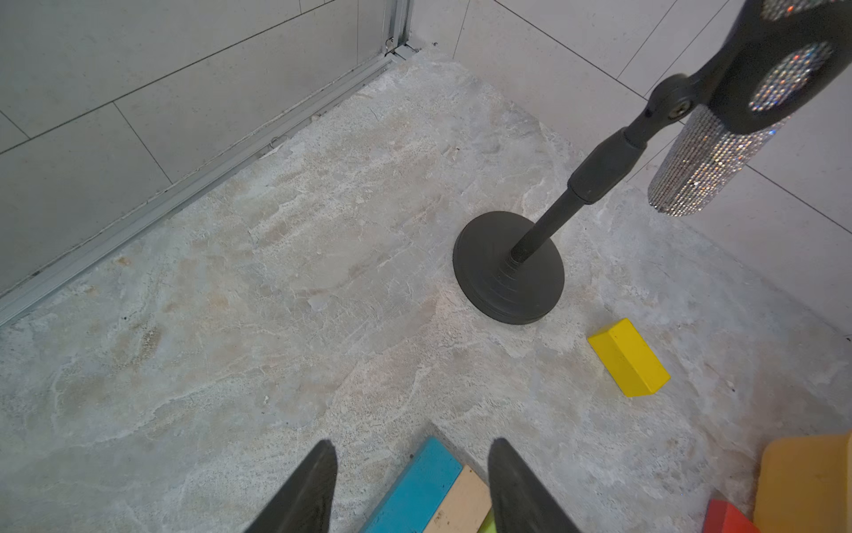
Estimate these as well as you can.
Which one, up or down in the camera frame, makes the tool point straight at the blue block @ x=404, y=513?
down

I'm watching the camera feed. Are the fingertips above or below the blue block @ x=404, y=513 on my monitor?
above

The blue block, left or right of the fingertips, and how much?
left: 6 millimeters

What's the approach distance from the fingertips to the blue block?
46 millimeters

